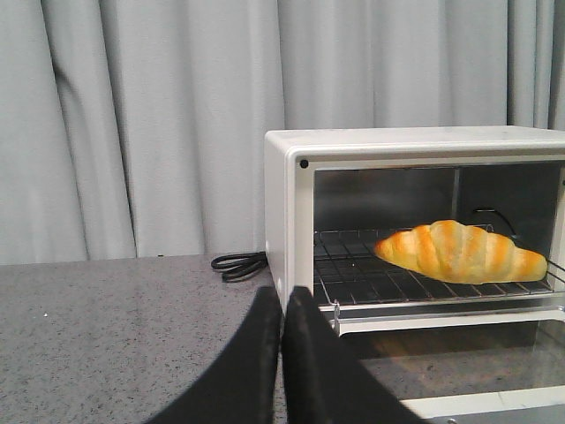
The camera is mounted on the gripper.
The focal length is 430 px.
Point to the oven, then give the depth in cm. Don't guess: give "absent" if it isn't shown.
(288, 202), 39.8 centimetres
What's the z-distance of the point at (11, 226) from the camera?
67.0 centimetres
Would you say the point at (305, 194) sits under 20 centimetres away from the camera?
no
